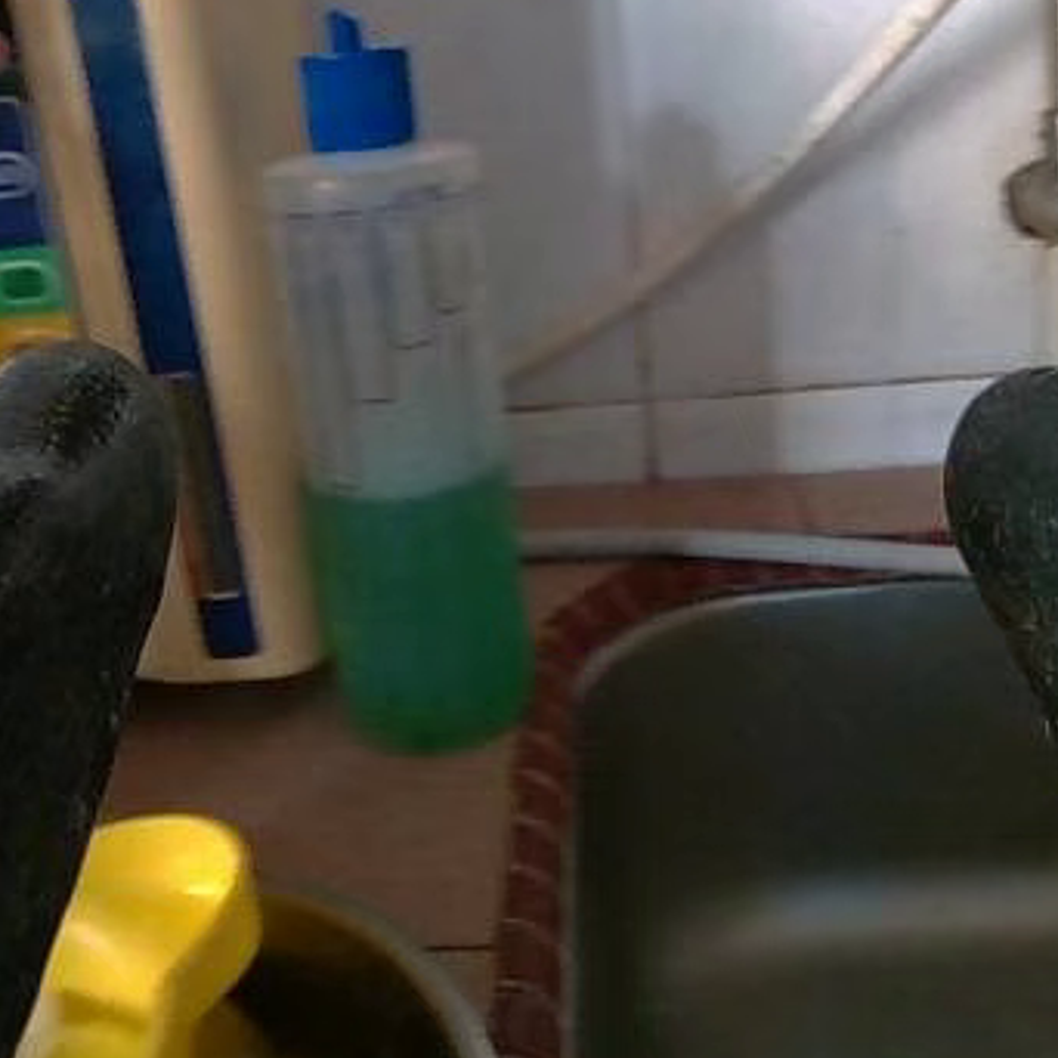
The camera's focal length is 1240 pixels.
Any idea how wide the green-filled bottle is?
5.2 cm
How long does the green-filled bottle measure from end to end?
20.2 cm
